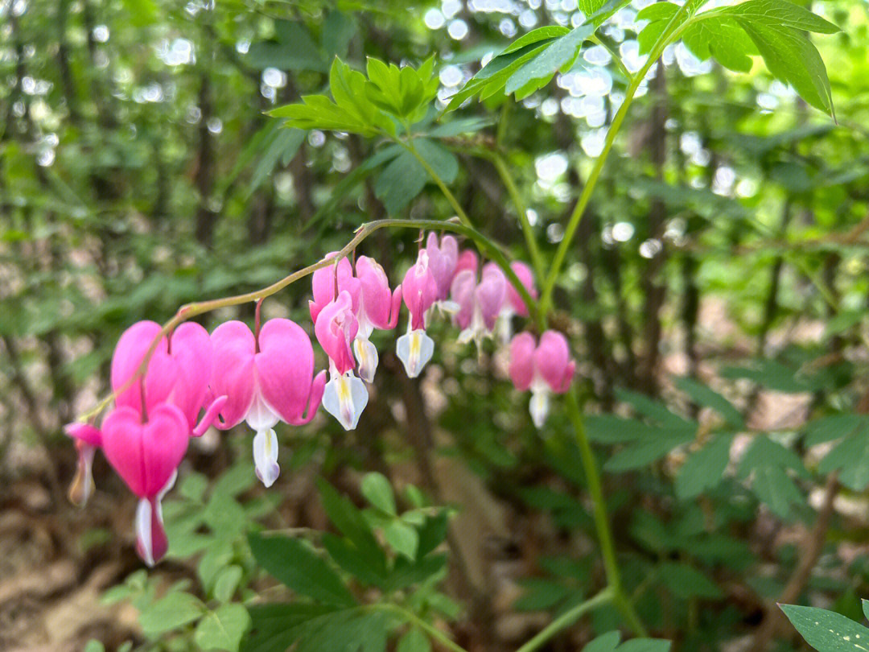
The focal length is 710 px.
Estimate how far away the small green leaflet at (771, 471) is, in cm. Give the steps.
Edges: (747, 447), (803, 503)
True span ~ 3.2 cm
Span in the image = sqrt((803 - 747)**2 + (503 - 447)**2) = 79 px
Depth = focal length * true span / span in the image = 710 * 3.2 / 79 = 28.8 cm
